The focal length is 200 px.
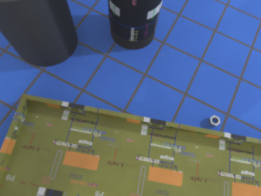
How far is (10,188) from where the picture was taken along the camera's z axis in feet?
0.55

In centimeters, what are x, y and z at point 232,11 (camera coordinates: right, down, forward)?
(13.0, -10.9, 26.0)

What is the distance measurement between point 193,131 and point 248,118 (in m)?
0.07

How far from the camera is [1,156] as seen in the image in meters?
0.17

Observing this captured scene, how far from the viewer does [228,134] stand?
18.3cm

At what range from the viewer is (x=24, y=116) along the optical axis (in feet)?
0.63

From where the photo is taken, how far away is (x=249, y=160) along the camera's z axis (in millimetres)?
184

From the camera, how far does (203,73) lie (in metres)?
0.22

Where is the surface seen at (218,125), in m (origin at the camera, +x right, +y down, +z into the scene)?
(0.088, 0.027, 0.200)

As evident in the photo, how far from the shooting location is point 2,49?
0.22 m

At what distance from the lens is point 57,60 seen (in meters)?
0.21

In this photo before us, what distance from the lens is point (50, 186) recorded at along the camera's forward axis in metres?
0.17

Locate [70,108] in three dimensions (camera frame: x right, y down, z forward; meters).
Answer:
(-0.055, 0.010, 0.191)
